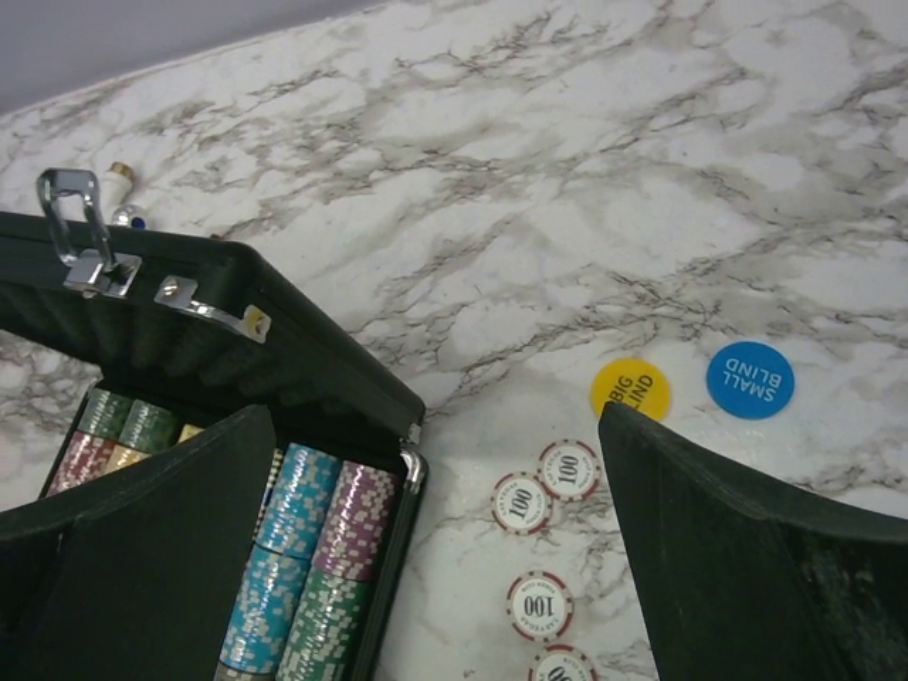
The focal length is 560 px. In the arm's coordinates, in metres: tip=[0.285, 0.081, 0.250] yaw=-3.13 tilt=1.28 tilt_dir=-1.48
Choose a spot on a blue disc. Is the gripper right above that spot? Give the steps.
Blue disc: pixel (748, 376)
Going straight down, the gripper lands at: (548, 508)
Offset right in the image ≈ 0.132 m
Offset up in the image ≈ 0.073 m
Image right, in the arm's axes = (cos(yaw), sin(yaw)) = (cos(-3.13), sin(-3.13)) = (-1.000, -0.012)
Image up, in the arm's axes = (-sin(yaw), cos(yaw)) = (0.012, -1.000)
Move = offset right × image right + offset up × image up = 0.132 × (-1.000, -0.012) + 0.073 × (0.012, -1.000) = (-0.131, -0.075) m
Target = tip + move = (0.285, 0.081) + (-0.131, -0.075) = (0.154, 0.006) m
Distance to move = √((-0.131)² + (-0.075)²) = 0.151 m
Lined up (within 0.02 m)? 0.151 ≥ 0.02, so no
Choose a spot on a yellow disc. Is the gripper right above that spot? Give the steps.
Yellow disc: pixel (632, 382)
Going straight down, the gripper lands at: (548, 508)
Offset right in the image ≈ 0.062 m
Offset up in the image ≈ 0.077 m
Image right, in the arm's axes = (cos(yaw), sin(yaw)) = (cos(-3.13), sin(-3.13)) = (-1.000, -0.012)
Image up, in the arm's axes = (-sin(yaw), cos(yaw)) = (0.012, -1.000)
Move = offset right × image right + offset up × image up = 0.062 × (-1.000, -0.012) + 0.077 × (0.012, -1.000) = (-0.061, -0.078) m
Target = tip + move = (0.285, 0.081) + (-0.061, -0.078) = (0.224, 0.003) m
Distance to move = √((-0.061)² + (-0.078)²) = 0.099 m
Lined up (within 0.02 m)? 0.099 ≥ 0.02, so no
